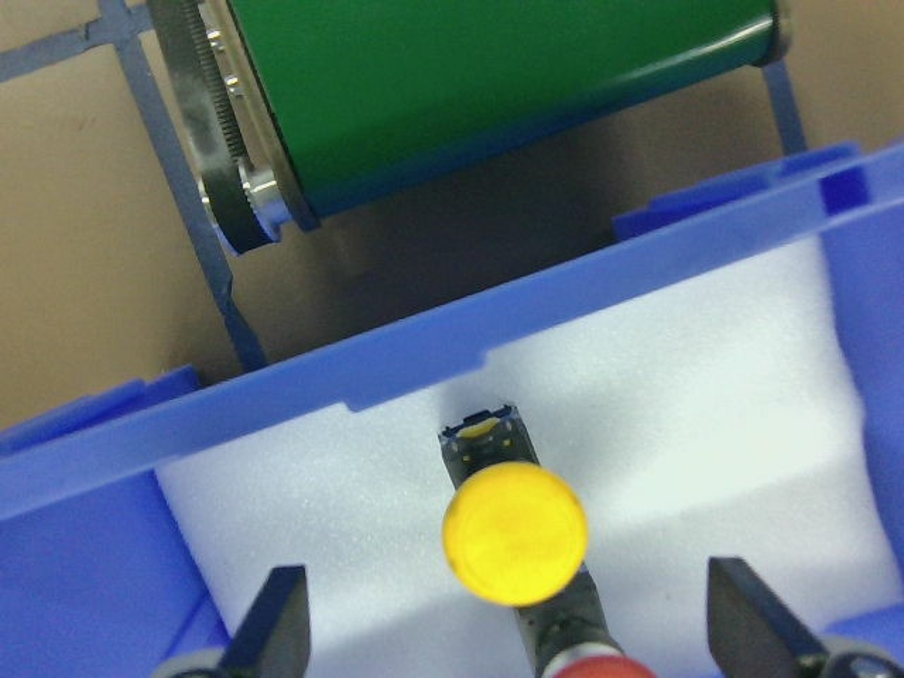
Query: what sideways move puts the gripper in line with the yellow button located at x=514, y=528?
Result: 3 mm to the right
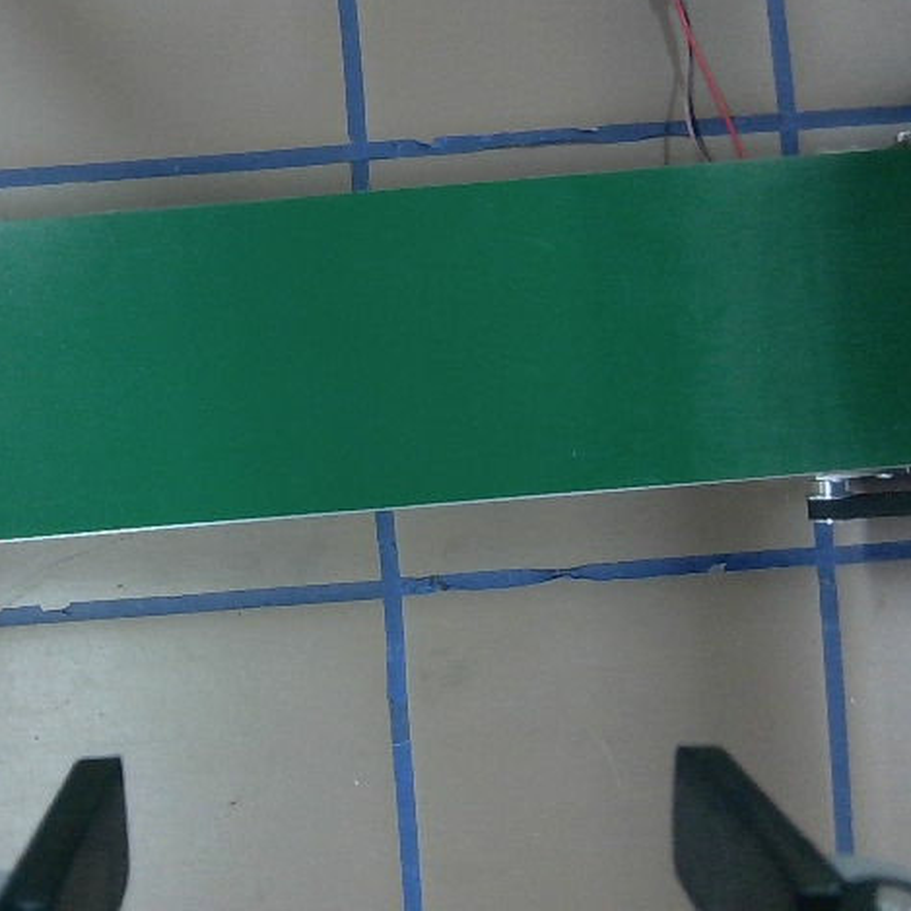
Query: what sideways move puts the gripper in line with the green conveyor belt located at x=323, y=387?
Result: 14 mm to the left
